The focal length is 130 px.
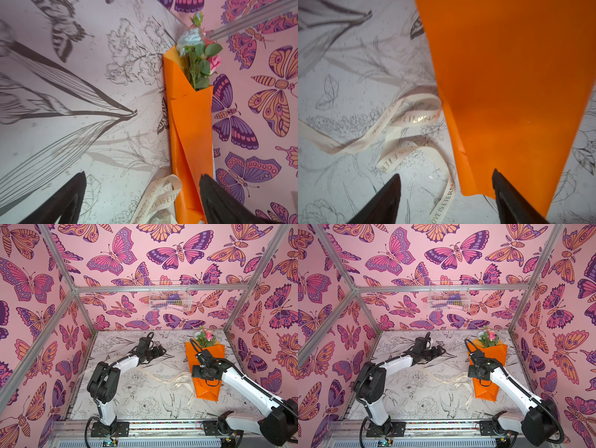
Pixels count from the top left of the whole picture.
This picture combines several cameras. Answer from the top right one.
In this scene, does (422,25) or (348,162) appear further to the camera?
(348,162)

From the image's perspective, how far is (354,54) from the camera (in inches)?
8.66

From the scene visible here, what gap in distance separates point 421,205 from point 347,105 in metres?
0.220

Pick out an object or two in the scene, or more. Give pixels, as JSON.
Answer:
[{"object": "cream lettered ribbon", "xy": [407, 120]}]

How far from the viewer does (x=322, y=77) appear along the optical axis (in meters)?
0.230

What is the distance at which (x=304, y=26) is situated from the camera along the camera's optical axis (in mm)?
223

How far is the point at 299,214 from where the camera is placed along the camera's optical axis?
0.264 metres

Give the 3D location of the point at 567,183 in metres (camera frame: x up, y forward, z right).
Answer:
(-0.109, 0.210, 0.199)

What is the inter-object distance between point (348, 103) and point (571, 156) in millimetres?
392

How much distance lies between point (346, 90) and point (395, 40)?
0.404 feet

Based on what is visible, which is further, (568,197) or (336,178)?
(336,178)

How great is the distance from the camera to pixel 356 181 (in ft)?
0.803

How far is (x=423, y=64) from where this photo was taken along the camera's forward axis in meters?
0.211

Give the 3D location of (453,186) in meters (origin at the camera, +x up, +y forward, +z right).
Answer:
(-0.124, 0.228, 0.011)

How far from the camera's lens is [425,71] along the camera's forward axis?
0.696 feet

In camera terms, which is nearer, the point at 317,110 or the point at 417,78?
the point at 417,78

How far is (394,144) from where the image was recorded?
0.230m

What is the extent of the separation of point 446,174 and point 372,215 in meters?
0.178
